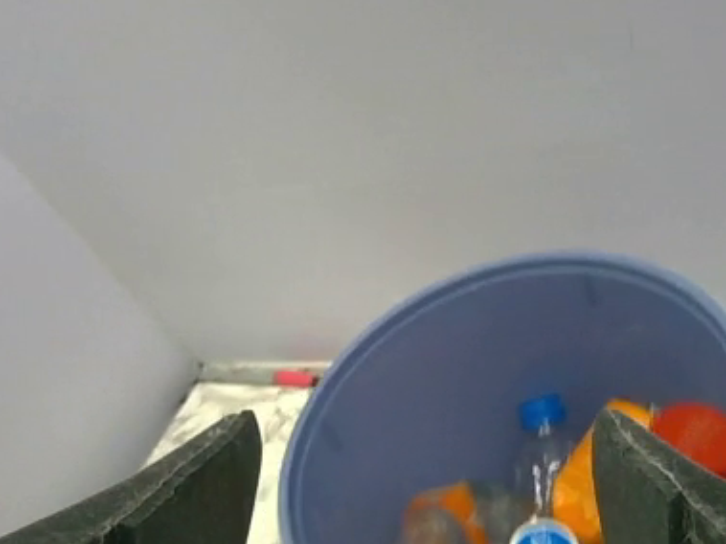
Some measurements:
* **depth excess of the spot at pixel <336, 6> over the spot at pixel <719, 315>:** 211 millimetres
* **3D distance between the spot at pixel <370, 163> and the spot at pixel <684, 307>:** 342 millimetres
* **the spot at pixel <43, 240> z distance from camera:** 874 millimetres
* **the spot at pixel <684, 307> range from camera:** 372 millimetres
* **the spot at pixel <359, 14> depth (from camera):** 555 millimetres
